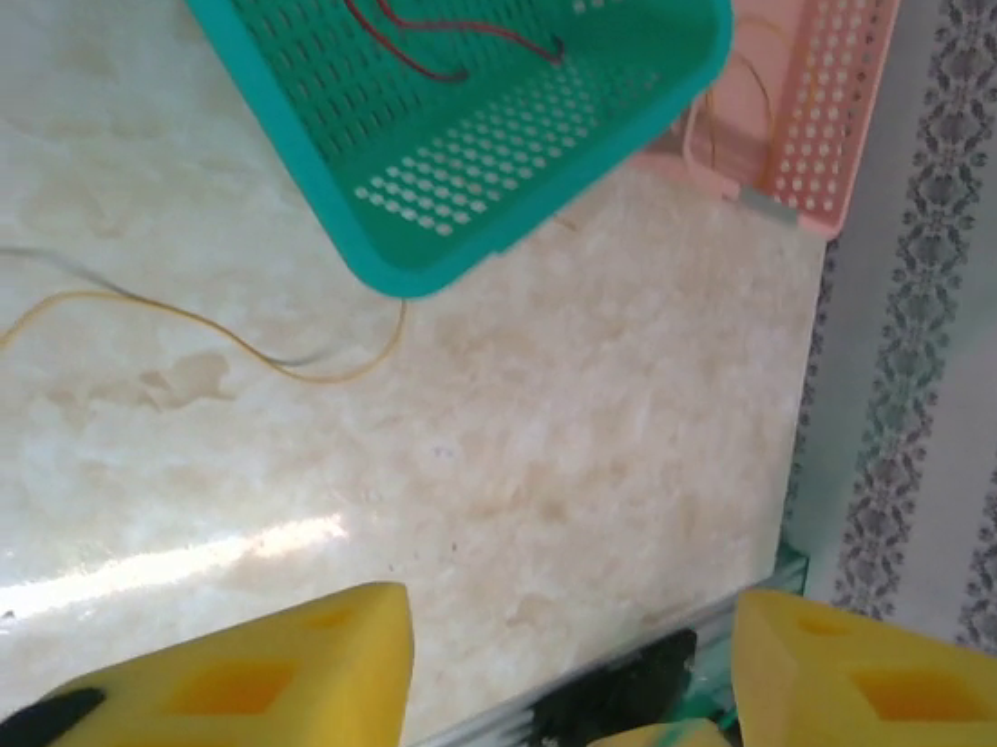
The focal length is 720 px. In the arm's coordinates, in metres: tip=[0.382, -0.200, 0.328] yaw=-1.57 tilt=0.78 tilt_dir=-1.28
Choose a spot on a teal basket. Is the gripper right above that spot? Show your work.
Teal basket: at (424, 174)
Spot straight below the gripper: (89, 309)
Offset right in the picture ≈ 0.146 m
Offset up in the picture ≈ 0.057 m
Picture right, in the arm's axes = (cos(yaw), sin(yaw)) = (cos(-1.57), sin(-1.57)) = (0.001, -1.000)
Picture up, in the arm's axes = (-sin(yaw), cos(yaw)) = (1.000, 0.001)
Move = offset right · picture right + offset up · picture up = 0.146 · (0.001, -1.000) + 0.057 · (1.000, 0.001) = (0.057, -0.146) m
Target = tip + move = (0.382, -0.200) + (0.057, -0.146) = (0.439, -0.346) m
Length of the move = √(0.057² + (-0.146)²) = 0.157 m
Lined up (within 0.02 m)? 0.157 ≥ 0.02, so no
